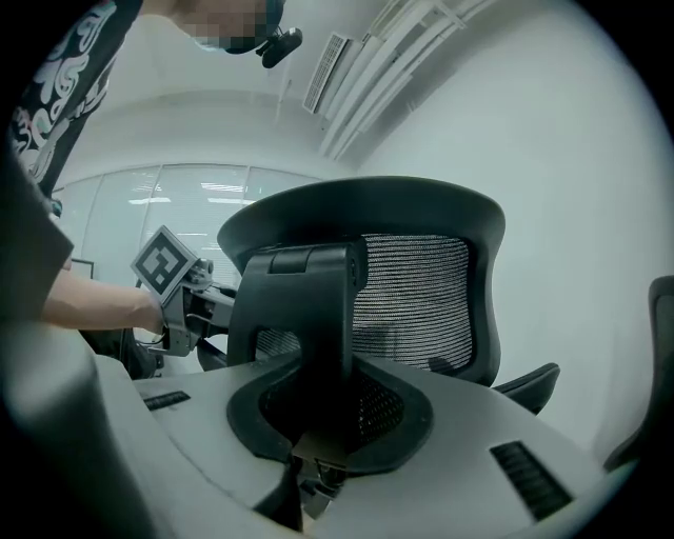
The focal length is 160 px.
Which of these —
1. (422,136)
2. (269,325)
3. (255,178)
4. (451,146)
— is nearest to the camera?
(269,325)

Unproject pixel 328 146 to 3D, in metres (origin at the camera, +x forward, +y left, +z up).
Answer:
(1.694, 0.119, 1.509)

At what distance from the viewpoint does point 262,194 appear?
5.011 ft

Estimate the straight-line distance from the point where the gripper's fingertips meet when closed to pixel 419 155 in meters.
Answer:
1.53

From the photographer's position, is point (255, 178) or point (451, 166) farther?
point (255, 178)

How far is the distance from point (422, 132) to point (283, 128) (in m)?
1.69

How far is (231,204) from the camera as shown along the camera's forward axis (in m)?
1.39

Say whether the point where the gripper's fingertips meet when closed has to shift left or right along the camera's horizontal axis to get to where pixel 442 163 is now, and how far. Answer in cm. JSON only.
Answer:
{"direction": "right", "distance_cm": 75.2}

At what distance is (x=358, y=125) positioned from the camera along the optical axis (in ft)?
4.48

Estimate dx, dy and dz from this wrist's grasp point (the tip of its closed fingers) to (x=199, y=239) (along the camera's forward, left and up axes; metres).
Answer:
(1.137, 1.328, 0.331)

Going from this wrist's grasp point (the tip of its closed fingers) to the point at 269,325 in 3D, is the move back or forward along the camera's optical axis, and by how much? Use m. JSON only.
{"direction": "back", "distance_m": 0.024}

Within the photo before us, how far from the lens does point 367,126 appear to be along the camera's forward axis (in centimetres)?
139.9

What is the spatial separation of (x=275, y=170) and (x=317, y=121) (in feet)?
3.46

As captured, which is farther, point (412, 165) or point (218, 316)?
point (412, 165)

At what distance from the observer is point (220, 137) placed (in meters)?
1.31

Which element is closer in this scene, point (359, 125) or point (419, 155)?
point (419, 155)

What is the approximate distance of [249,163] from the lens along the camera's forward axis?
146.2 centimetres

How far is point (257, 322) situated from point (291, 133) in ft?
8.05

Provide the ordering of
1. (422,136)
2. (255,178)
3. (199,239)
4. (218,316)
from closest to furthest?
1. (218,316)
2. (422,136)
3. (199,239)
4. (255,178)

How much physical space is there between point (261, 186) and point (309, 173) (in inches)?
23.41

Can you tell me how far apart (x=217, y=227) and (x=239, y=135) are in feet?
3.98

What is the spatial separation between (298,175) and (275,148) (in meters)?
0.46

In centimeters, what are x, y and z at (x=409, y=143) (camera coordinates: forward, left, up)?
(115.0, -64.6, 112.7)

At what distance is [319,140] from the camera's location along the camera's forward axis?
5.992 ft

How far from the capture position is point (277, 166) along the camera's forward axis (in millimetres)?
1595

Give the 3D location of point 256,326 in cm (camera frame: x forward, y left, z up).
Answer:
(8.5, 4.8, -3.5)

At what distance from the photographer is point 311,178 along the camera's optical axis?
1.76 meters
